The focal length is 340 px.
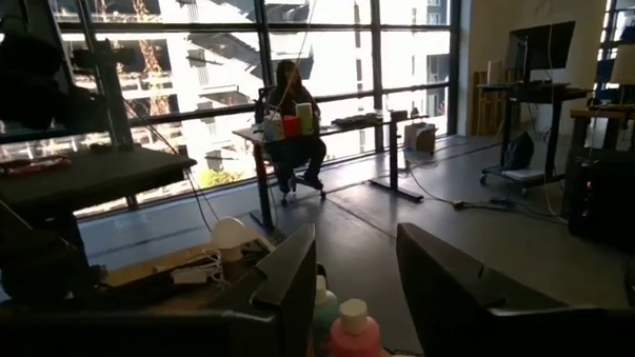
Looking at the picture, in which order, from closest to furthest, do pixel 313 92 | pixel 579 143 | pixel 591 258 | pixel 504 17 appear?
pixel 591 258 < pixel 579 143 < pixel 313 92 < pixel 504 17

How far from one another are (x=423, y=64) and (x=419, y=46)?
0.266 m

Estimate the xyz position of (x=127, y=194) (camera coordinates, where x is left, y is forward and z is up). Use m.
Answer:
(0.521, 0.954, -0.043)

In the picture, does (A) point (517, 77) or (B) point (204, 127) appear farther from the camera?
(B) point (204, 127)

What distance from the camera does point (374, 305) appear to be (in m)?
1.866

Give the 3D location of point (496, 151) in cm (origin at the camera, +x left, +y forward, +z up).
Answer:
(-243.6, 453.3, 37.3)

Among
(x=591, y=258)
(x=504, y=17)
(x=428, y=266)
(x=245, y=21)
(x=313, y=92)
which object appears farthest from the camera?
(x=504, y=17)

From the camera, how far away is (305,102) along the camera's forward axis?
2597 millimetres

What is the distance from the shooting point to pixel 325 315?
1.205ft

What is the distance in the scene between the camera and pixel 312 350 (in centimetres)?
37.7

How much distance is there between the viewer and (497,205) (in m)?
2.929

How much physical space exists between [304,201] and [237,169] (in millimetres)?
968

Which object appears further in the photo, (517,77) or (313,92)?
(313,92)

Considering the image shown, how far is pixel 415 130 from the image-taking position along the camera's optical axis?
4.679 m

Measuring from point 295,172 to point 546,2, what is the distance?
4114 mm

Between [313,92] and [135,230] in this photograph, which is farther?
[313,92]

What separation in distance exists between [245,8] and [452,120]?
3580 mm

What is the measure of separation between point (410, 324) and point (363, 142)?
10.406 feet

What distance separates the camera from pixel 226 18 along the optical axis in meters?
3.528

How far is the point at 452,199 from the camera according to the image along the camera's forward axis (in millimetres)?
3125

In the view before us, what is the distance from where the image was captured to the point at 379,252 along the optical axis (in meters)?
2.392

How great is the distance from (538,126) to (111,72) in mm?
4552

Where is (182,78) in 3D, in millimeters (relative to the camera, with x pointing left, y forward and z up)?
(1348, 3449, 1004)
